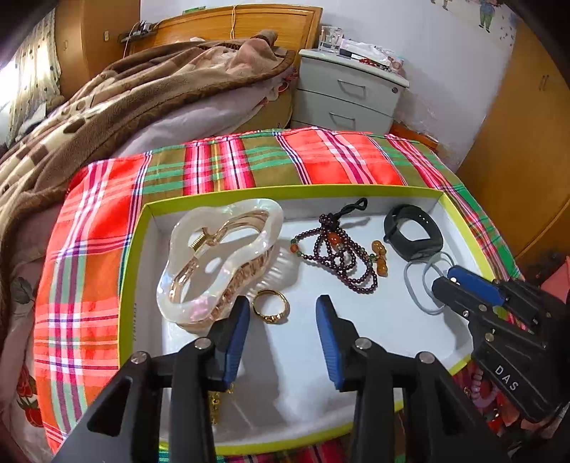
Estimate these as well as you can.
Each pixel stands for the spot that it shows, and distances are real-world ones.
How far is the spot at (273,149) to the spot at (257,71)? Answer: Straight line: 49.9 centimeters.
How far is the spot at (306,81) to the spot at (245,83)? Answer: Straight line: 34.1 centimeters.
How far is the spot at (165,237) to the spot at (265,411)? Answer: Straight line: 13.8 centimeters.
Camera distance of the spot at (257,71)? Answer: It's about 49.7 centimeters away.
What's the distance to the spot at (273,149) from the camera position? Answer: Estimated at 22.1 centimeters.
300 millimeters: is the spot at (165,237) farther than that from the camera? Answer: No.
